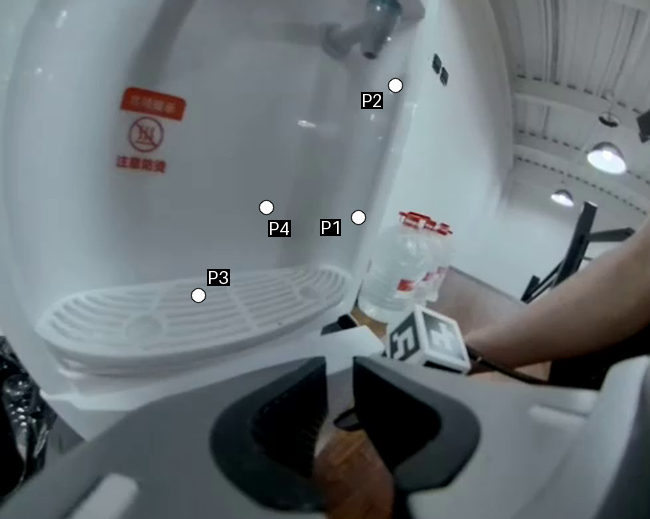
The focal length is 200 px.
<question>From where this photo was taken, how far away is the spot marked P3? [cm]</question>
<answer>Maybe 11.5 cm.</answer>
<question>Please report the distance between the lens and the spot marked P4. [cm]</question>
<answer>It's about 14.4 cm away.</answer>
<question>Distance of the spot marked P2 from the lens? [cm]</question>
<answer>It's about 14.8 cm away.</answer>
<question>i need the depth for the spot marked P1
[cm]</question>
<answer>That's 19.5 cm.</answer>
